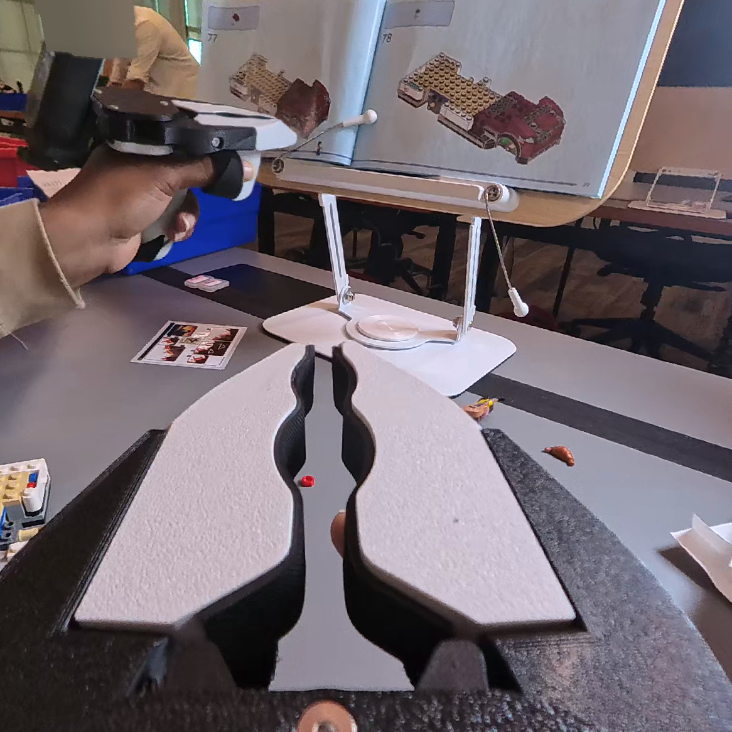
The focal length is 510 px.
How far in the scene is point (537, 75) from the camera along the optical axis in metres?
0.36

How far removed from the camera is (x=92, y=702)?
0.171ft

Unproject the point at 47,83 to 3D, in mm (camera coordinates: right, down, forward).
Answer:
(-182, -159, 276)

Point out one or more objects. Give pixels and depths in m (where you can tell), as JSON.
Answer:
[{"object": "white book stand", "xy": [389, 332], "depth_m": 0.510}, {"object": "tiny red stud", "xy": [307, 481]}, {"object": "small sticker sheet", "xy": [190, 345], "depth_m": 0.471}, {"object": "grey table", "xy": [637, 528], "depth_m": 0.305}]

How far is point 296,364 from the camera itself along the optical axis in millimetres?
114

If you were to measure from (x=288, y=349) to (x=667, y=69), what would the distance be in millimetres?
1661

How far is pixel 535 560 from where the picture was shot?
73 millimetres

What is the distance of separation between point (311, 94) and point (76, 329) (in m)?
0.31

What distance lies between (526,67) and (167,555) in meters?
0.40

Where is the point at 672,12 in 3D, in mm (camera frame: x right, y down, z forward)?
(186, -218, 337)

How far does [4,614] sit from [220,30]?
1.738 feet

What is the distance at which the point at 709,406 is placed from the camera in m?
0.45

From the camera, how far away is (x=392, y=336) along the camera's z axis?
0.50 meters

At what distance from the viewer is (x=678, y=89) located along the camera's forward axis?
1393 millimetres

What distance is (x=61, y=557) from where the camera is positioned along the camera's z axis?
6.7 cm
